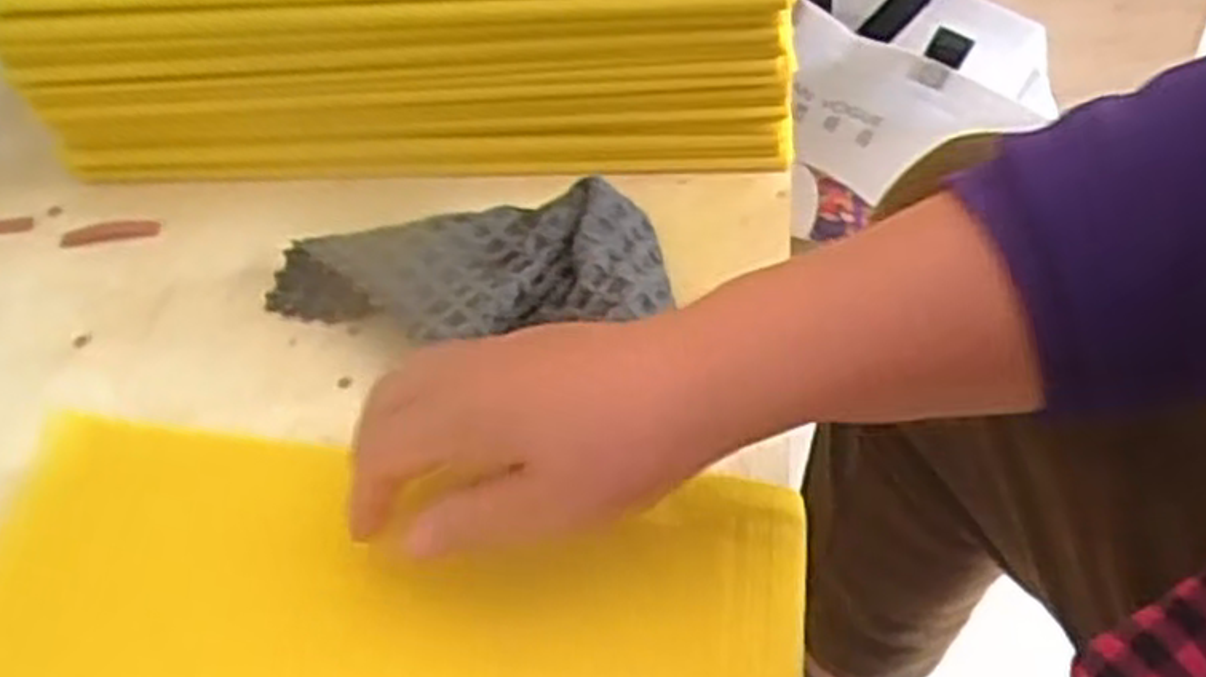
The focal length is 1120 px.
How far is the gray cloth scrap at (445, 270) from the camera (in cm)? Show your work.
Edge pixels: (266, 296), (663, 249)
Physical span ≈ 17.3 cm
Apparent span = sqrt((663 - 266)^2 + (296 - 249)^2) = 400 px
Distance = focal length * physical span / apparent span = 1120 * 17.3 / 400 = 48.4 cm
